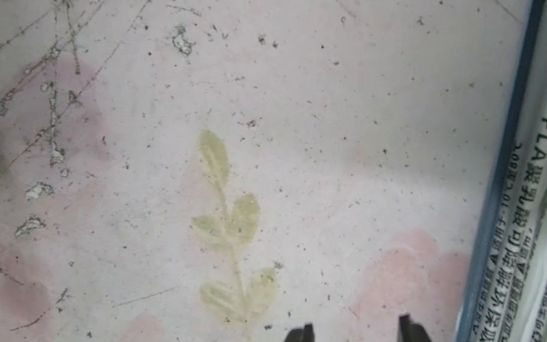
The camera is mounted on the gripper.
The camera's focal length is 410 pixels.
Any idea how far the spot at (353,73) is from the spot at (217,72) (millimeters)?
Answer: 62 mm
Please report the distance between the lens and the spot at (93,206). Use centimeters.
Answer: 23 cm
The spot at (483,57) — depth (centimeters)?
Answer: 14 cm
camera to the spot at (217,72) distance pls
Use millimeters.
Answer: 188 mm
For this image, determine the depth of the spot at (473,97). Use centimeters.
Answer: 15 cm
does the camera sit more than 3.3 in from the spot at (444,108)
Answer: yes
